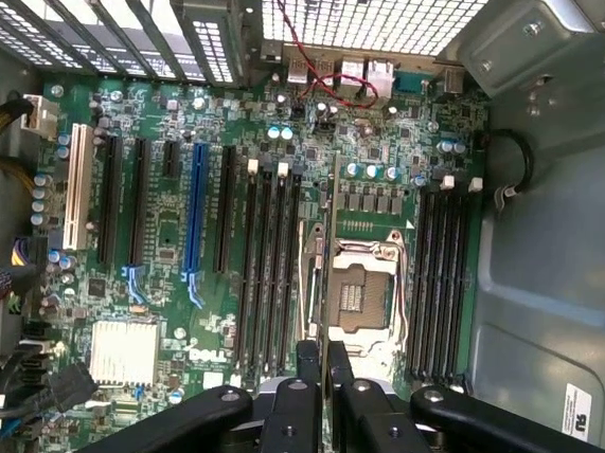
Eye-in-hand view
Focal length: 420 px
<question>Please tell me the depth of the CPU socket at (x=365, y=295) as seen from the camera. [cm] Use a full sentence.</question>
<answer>The camera is separated from the CPU socket at (x=365, y=295) by 30.1 cm.</answer>
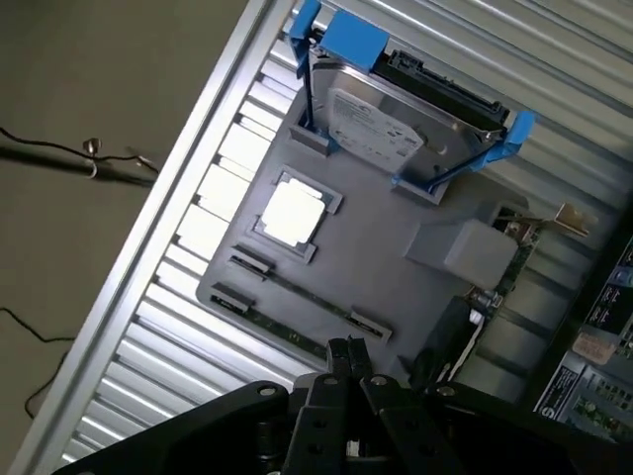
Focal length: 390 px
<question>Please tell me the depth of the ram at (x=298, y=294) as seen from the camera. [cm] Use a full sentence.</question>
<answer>The camera is separated from the ram at (x=298, y=294) by 31.8 cm.</answer>
